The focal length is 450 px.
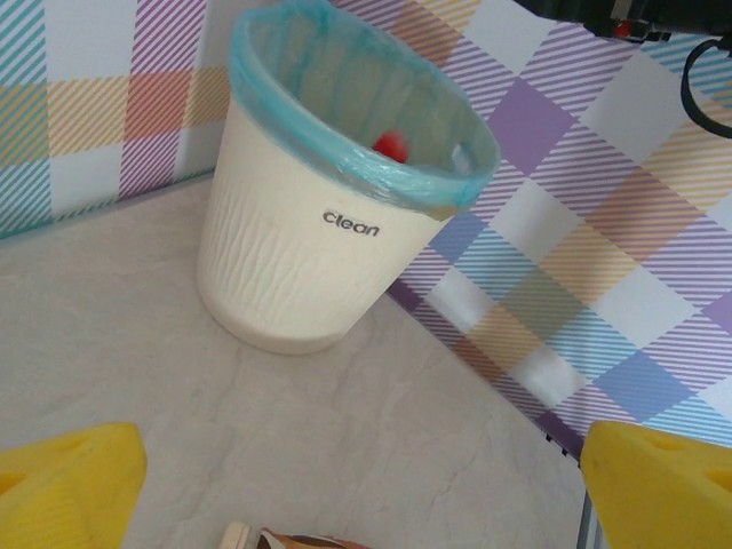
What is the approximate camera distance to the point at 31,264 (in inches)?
18.56

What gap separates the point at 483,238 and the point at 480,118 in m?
0.23

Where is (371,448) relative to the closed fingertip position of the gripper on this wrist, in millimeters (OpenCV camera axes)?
(12, 161, 414)

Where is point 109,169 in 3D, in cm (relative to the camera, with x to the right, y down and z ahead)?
(-30.9, -13.1, 55.0)

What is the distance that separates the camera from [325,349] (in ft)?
1.87

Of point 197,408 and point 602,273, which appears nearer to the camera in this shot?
point 197,408

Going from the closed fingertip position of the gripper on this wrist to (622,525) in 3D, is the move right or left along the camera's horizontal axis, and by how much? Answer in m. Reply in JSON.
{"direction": "right", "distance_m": 0.047}

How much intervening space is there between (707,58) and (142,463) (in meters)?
0.59

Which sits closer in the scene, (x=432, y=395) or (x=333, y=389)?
(x=333, y=389)

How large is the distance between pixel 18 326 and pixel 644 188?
682 millimetres

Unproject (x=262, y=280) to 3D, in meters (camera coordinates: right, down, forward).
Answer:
(-0.097, 0.005, 0.450)

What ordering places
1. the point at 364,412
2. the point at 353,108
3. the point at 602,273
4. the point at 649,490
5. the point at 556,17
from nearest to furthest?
the point at 649,490 → the point at 556,17 → the point at 353,108 → the point at 364,412 → the point at 602,273

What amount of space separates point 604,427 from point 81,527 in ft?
0.31

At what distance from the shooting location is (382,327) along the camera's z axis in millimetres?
644

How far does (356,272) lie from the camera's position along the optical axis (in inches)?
16.96

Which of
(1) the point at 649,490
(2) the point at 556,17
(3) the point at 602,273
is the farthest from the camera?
(3) the point at 602,273

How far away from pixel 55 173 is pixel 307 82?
29.7cm

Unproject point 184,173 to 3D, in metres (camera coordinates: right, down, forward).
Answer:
(-0.262, -0.154, 0.672)

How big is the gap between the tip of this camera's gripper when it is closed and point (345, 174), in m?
0.27

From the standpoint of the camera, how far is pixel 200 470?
1.358ft

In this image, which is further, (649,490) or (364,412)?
(364,412)

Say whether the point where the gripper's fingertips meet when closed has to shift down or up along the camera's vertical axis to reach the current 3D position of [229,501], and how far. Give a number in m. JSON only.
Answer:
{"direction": "down", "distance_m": 0.171}

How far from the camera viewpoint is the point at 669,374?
1.936ft

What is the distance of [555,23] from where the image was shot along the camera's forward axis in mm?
499

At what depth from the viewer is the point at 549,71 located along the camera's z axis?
1.708 feet

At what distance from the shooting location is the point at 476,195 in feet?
1.25

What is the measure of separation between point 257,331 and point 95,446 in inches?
17.09
